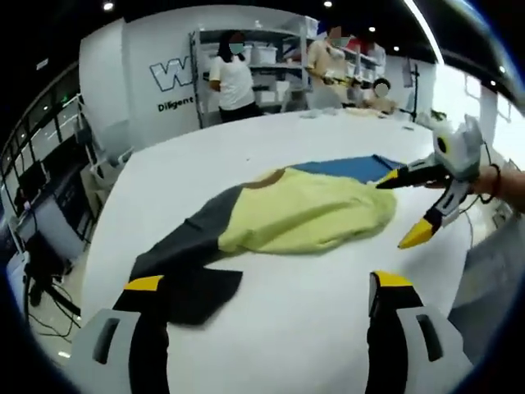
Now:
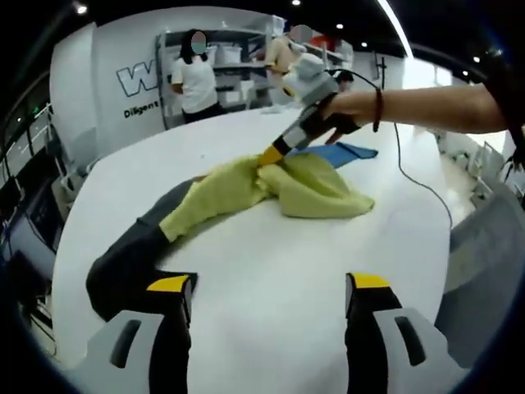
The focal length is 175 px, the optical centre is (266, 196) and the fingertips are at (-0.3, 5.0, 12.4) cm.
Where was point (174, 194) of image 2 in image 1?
[224, 198]
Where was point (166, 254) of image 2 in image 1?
[214, 254]
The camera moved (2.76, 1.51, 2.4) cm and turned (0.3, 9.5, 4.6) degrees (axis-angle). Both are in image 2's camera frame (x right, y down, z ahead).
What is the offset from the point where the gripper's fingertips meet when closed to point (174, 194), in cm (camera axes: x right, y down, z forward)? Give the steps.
Same point in image 1: (224, 198)
Lens distortion: too large to triangulate
Depth by eye ≈ 29.3 cm
Right of the camera ≈ -17.1 cm
Down from the camera ≈ -0.5 cm
From the fingertips = (right, down, depth) - fingertips = (-17.1, -0.5, 29.3) - (-0.3, 5.0, 12.4) = (-16.8, -5.5, 16.9) cm
If I closed now, would that point be between the fingertips? no
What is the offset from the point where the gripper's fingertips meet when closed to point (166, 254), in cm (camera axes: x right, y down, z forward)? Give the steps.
Same point in image 1: (214, 254)
Lens distortion: too large to triangulate
Depth by eye ≈ 20.0 cm
Right of the camera ≈ -13.6 cm
Down from the camera ≈ 7.8 cm
From the fingertips = (right, down, depth) - fingertips = (-13.6, 7.8, 20.0) - (-0.3, 5.0, 12.4) = (-13.3, 2.8, 7.6) cm
If I closed now, would that point be between the fingertips? no
